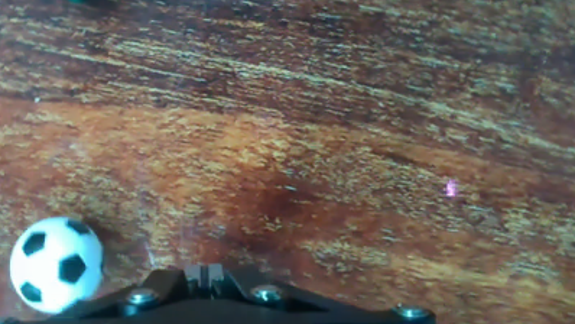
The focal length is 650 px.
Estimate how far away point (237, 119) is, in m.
0.27
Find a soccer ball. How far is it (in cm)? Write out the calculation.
Position in the image: (57, 256)
Endpoints: (10, 265), (101, 265)
Size in the image = 101 − 10 = 91 px
Real size ≈ 3.3 cm
Distance from the camera = focal length × real size ÷ size in the image = 650 × 3.3 ÷ 91 = 23.6 cm
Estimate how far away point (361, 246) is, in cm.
27.2
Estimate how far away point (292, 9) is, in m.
0.26
